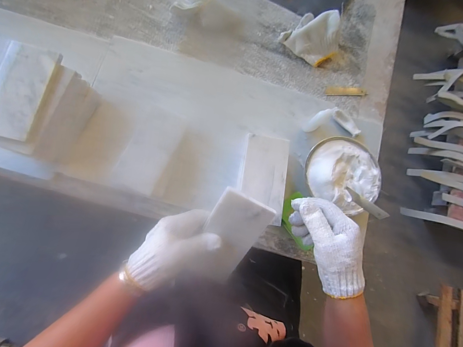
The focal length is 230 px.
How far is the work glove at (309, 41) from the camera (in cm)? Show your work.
Edges: (277, 38), (339, 38)
Real span ≈ 13.4 cm
Span in pixels = 339 - 277 = 62 px
Depth = focal length * real span / span in pixels = 230 * 13.4 / 62 = 49.7 cm
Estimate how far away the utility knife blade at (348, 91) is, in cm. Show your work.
Edges: (324, 91), (365, 91)
Real span ≈ 9.4 cm
Span in pixels = 365 - 324 = 41 px
Depth = focal length * real span / span in pixels = 230 * 9.4 / 41 = 52.7 cm
